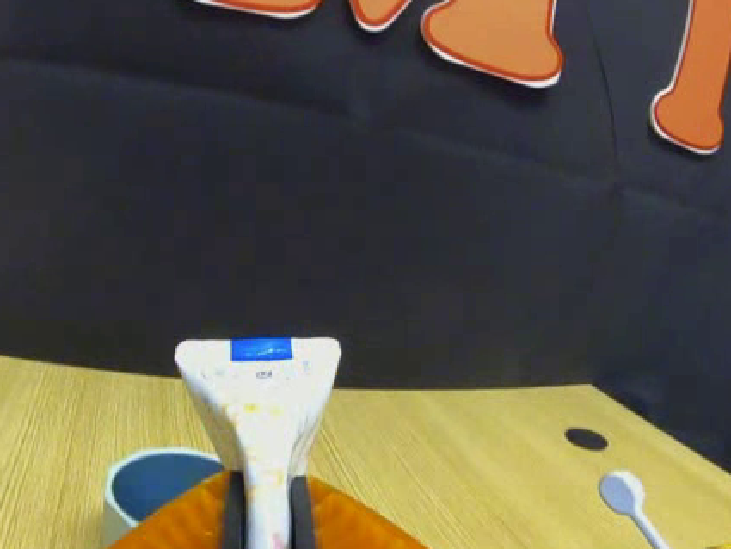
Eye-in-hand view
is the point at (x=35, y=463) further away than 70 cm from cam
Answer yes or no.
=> no
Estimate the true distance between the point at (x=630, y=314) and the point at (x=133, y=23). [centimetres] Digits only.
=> 70.1
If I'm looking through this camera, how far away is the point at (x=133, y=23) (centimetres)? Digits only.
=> 37.3
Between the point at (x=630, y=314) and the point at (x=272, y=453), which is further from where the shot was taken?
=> point at (x=630, y=314)
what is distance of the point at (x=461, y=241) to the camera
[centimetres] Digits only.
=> 57.0
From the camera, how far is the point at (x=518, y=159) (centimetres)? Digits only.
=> 54.5
